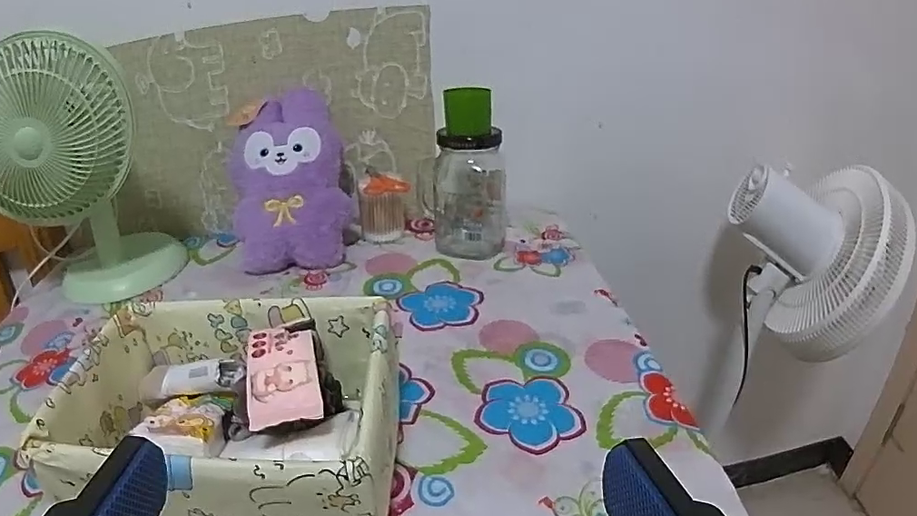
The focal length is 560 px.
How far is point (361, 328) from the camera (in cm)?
36.4
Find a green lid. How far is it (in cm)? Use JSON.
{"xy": [466, 105], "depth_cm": 55.1}
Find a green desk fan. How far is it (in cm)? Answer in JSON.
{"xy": [42, 109], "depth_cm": 45.1}
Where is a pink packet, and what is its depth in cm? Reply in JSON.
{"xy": [284, 388], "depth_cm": 28.6}
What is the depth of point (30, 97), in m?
0.445
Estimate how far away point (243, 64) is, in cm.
65.2
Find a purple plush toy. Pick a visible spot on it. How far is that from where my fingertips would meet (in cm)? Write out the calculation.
Where the fingertips would meet: at (387, 441), depth ≈ 12.9 cm
Purple plush toy: at (294, 212), depth ≈ 60.3 cm
Forward = object depth − fingertip depth = 60.3 − 12.9 = 47.4 cm
Right of the fingertips ≈ -9.8 cm
Down from the fingertips ≈ -11.9 cm
Straight-line distance = √(forward² + right² + down²) = √(47.4² + (-9.8)² + (-11.9)²) = 49.8 cm
